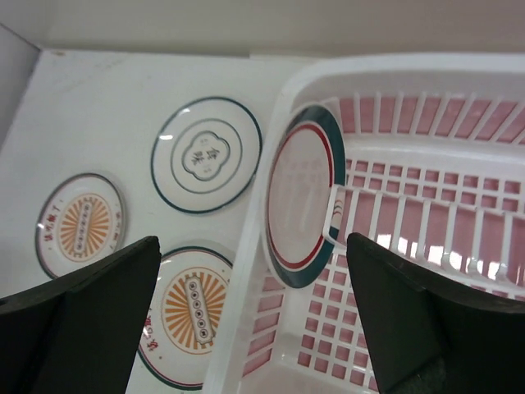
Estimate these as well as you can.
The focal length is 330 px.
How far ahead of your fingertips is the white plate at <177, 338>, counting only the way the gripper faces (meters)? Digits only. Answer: 0.054
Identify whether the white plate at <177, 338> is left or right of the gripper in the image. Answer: left
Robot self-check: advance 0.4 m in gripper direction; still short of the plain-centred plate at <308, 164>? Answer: no
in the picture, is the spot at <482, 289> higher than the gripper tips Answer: no
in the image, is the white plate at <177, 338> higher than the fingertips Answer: no
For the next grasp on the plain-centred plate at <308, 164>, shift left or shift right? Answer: right
